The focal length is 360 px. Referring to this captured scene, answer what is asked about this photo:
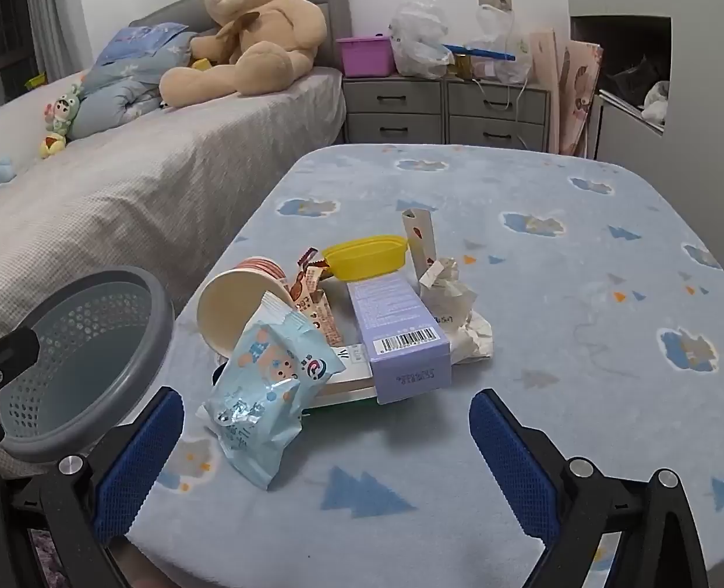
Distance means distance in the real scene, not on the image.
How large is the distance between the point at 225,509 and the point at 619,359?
322mm

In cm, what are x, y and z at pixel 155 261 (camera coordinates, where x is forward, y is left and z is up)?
(58.5, 38.3, 6.1)

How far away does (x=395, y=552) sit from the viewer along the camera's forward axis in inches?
6.46

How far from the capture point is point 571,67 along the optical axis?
49.31 inches

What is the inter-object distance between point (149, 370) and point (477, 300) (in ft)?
0.966

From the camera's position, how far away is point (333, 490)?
0.196 meters

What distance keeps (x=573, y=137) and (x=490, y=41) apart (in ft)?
1.814

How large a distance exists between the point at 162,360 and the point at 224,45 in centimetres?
156.3

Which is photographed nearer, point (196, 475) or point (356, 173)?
point (196, 475)

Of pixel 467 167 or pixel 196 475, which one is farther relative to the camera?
pixel 467 167

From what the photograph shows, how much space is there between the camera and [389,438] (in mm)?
222

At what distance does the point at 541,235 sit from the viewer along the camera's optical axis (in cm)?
38.8

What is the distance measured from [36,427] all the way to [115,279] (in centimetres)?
22.4

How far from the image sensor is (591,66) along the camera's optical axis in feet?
3.525

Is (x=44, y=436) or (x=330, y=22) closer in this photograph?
(x=44, y=436)

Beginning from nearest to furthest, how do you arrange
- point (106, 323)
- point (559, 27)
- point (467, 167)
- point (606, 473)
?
point (606, 473) → point (106, 323) → point (467, 167) → point (559, 27)

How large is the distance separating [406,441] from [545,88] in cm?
160.6

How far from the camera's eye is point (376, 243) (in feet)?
1.076

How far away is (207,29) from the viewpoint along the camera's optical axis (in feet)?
4.390

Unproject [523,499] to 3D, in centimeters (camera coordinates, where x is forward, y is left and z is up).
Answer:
(7.1, -4.1, -5.0)

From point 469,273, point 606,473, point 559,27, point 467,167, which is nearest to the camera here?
point 606,473

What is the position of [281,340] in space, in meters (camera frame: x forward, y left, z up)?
(0.203, 0.047, -0.027)

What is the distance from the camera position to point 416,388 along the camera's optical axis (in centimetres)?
19.1
